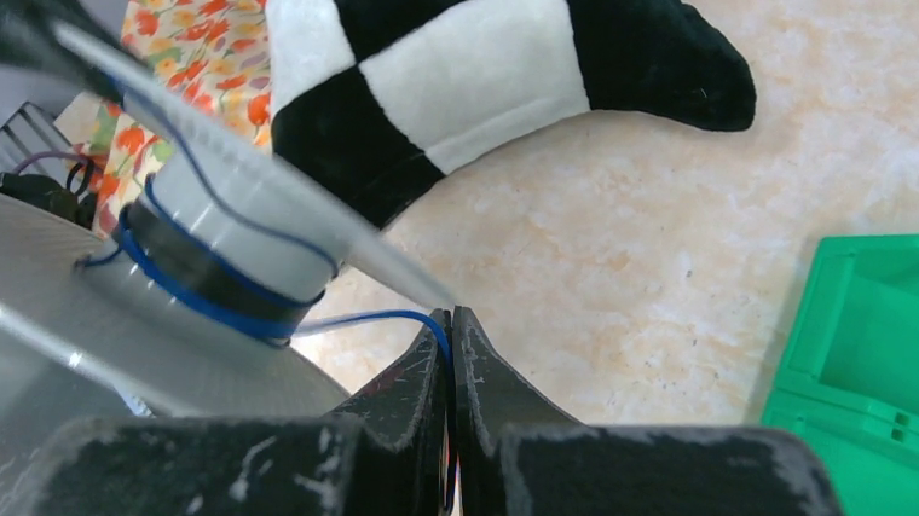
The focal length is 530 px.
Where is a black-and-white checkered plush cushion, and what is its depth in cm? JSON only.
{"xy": [443, 48], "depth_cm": 38.0}
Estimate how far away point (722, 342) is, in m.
0.41
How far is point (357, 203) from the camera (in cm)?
49.6
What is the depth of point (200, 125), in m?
0.15
